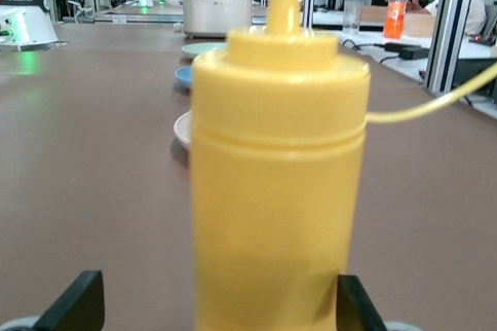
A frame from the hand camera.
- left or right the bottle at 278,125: Right
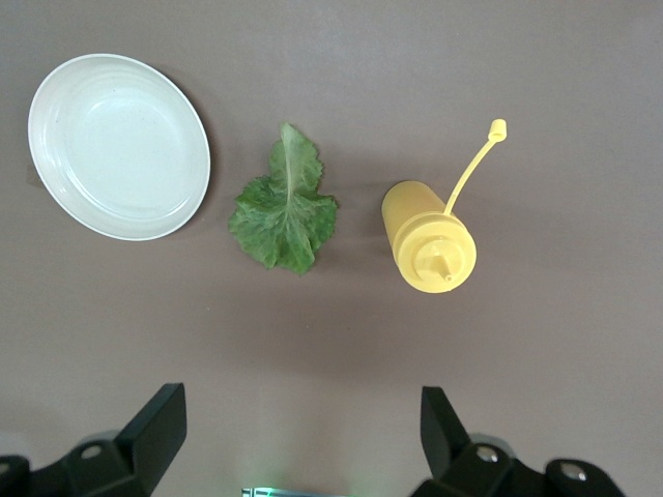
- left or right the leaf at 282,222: Left
